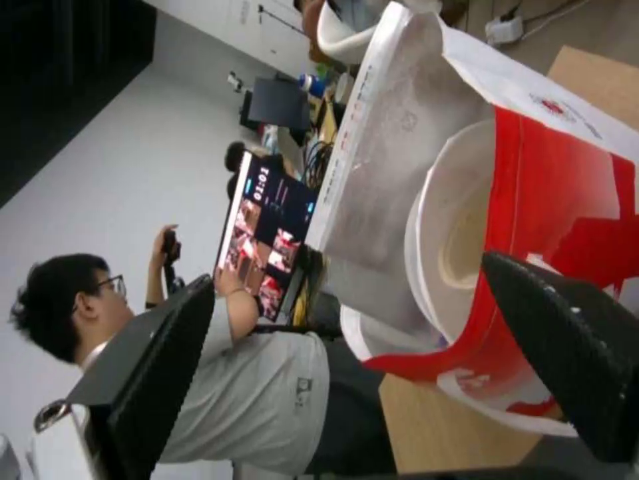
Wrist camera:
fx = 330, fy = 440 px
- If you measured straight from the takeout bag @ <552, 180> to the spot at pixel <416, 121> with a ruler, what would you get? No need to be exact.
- 244 millimeters
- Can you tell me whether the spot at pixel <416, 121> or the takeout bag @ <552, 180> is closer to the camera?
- The takeout bag @ <552, 180>
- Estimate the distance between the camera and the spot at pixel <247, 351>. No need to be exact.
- 899 millimeters
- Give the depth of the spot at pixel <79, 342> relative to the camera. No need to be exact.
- 833 millimeters
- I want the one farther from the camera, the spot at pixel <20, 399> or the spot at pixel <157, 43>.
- The spot at pixel <157, 43>
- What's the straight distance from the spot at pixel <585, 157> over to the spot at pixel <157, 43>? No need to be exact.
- 6110 millimeters
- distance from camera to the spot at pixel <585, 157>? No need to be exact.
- 254 millimeters
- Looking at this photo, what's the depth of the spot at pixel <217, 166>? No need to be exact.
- 4549 millimeters
